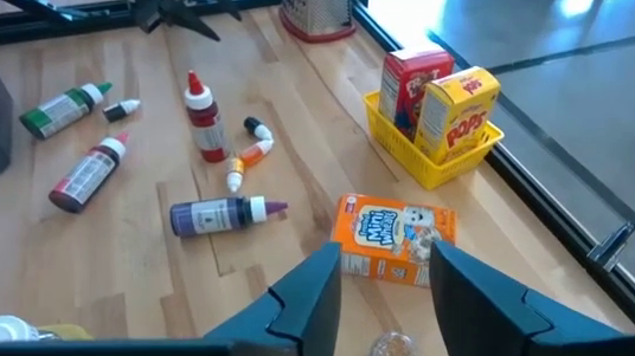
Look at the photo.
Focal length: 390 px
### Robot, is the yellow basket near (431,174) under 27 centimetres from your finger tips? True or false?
False.

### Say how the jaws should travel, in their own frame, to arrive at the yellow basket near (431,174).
Right by 7.6 centimetres; down by 7.9 centimetres; forward by 33.2 centimetres.

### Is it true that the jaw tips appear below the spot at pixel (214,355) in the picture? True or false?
False.

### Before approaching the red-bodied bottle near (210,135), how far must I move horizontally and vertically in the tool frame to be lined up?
Left by 18.4 centimetres; down by 3.8 centimetres.

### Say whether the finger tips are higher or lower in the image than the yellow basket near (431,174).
Lower.

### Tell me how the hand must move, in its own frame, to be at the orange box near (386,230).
Right by 1.9 centimetres; down by 11.2 centimetres; forward by 25.1 centimetres.

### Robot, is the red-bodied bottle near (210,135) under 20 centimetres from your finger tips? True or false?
False.

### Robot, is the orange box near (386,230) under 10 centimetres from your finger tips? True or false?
False.

